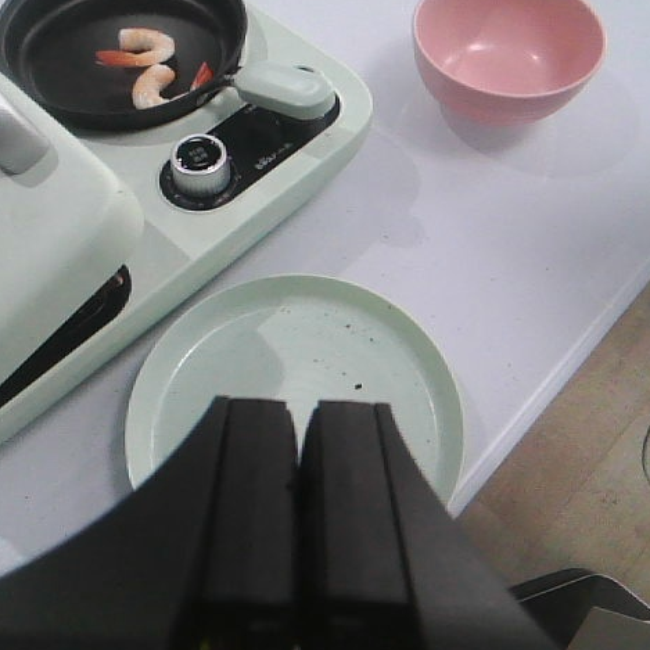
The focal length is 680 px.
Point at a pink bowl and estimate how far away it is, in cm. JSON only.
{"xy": [503, 58], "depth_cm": 52.2}
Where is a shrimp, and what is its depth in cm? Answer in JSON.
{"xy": [155, 76], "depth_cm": 45.1}
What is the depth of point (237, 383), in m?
0.404
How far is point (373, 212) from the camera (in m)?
0.476
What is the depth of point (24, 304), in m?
0.302
